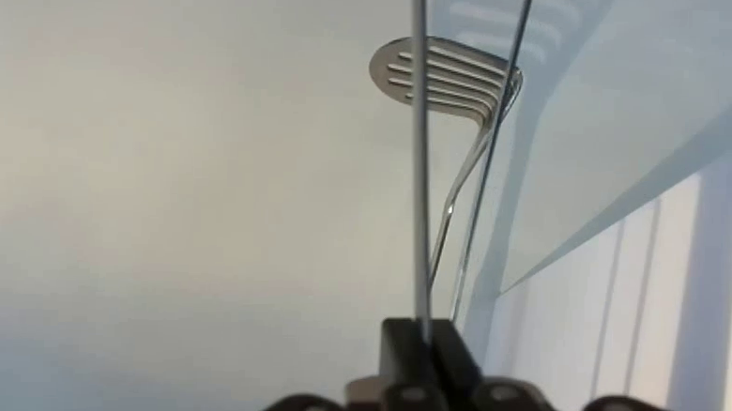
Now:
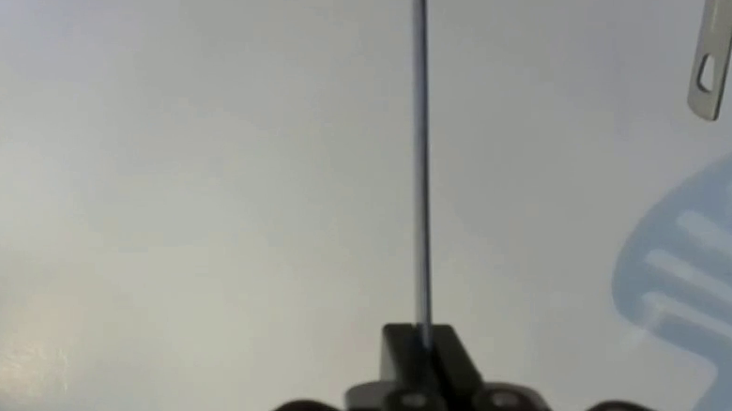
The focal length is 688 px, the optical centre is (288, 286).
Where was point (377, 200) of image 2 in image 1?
[249, 13]
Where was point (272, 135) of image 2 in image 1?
out of view
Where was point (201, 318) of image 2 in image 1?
[118, 151]
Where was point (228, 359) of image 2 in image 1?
[151, 179]
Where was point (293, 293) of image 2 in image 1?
[196, 105]
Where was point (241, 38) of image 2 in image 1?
out of view
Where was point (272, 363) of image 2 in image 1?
[192, 170]
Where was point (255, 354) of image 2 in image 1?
[175, 166]
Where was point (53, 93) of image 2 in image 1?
out of view
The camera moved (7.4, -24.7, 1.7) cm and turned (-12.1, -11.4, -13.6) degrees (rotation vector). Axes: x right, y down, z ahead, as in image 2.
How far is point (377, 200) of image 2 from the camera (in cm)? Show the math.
In image 1: (249, 13)
Lens distortion: small
With the camera's turn undone = (249, 13) rotated by (12.1, 11.4, 13.6) degrees = (483, -165)
Parallax in y = -165 - 200 = -365 px
Pixels from centre = -165 - 286 = -451 px
Depth = (focal length * move down - pixels from centre * move ahead) / parallax = (688 * (-24.7) - (-451) * 1.7) / (-365) = (-16993.6 - (-766.7)) / (-365) = -16226.9 / (-365) = 44.5 cm
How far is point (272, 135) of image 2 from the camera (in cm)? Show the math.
In image 1: out of view, so can't triangulate
Depth by eye: about 46.3 cm
